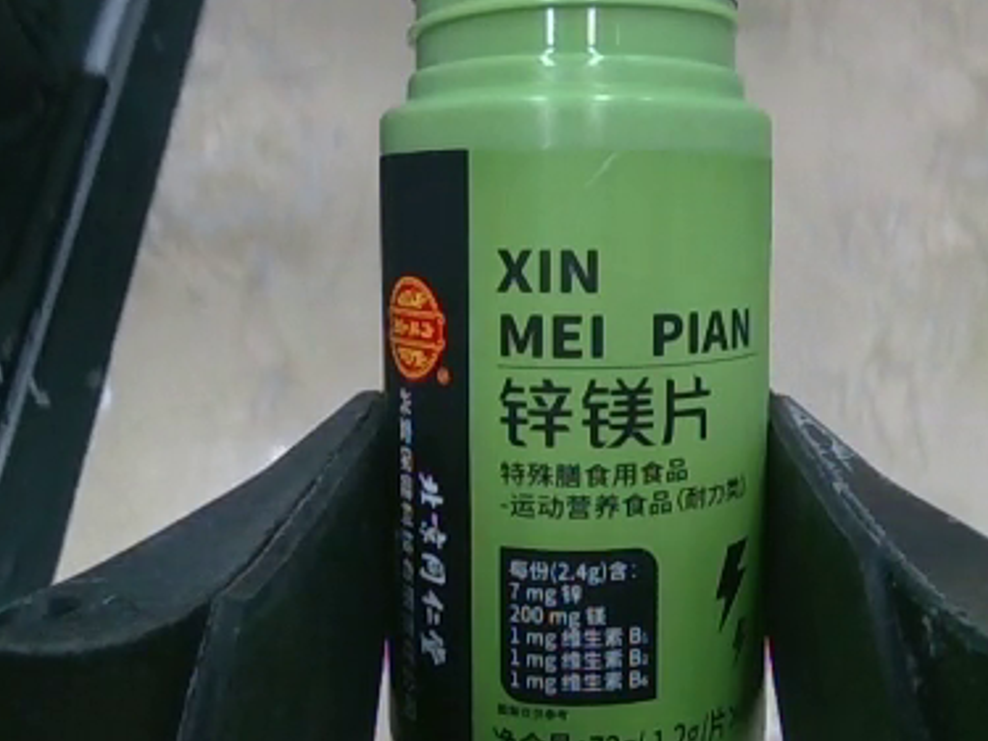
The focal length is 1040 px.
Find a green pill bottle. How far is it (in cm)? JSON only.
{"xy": [578, 170], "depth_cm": 10.9}
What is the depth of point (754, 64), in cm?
54.9
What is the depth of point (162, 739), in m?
0.064
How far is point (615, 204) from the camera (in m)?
0.109
